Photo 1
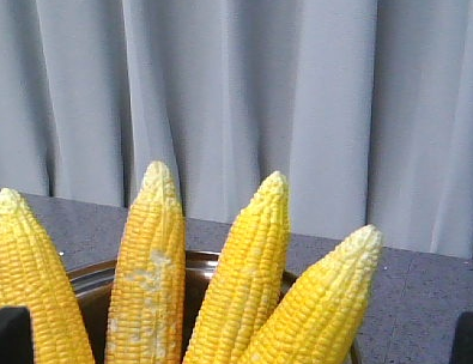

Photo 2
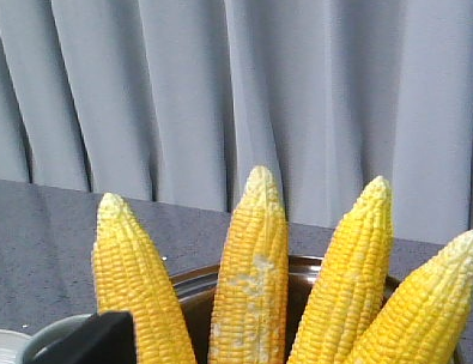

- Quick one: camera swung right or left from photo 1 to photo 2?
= left
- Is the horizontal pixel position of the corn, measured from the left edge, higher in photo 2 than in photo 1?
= yes
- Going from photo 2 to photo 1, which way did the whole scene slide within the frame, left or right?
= left
